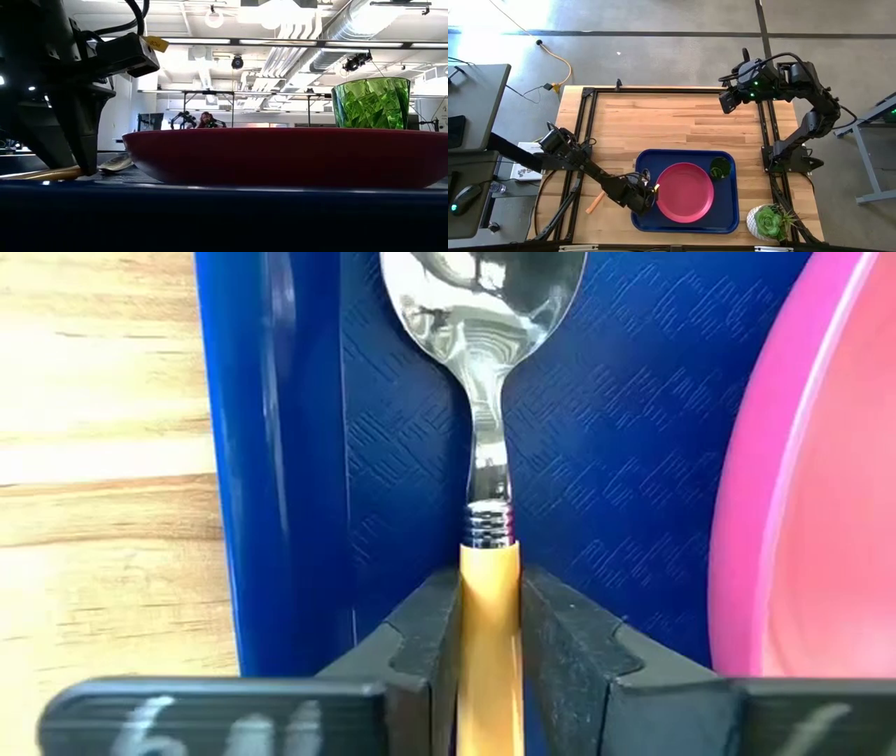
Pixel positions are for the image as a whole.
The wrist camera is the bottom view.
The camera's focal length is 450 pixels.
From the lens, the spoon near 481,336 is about 0.094 meters away.
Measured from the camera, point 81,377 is 0.081 meters away.
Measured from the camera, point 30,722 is 0.091 meters away.
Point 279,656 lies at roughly 0.091 meters from the camera.
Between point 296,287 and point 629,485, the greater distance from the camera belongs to point 629,485.
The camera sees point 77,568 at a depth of 0.088 meters.
